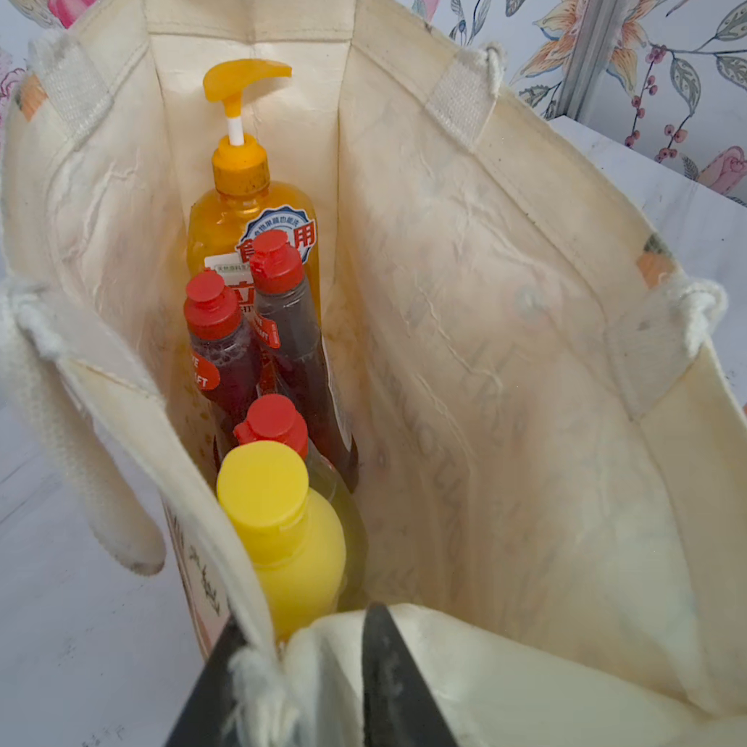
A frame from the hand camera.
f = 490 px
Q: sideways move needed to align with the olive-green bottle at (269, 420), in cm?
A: 1.8 centimetres to the left
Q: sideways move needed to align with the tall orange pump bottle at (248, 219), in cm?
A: 3.9 centimetres to the left
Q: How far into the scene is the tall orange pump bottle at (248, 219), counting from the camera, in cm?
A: 30.1 centimetres
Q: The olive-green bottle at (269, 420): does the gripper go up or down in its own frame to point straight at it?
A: down
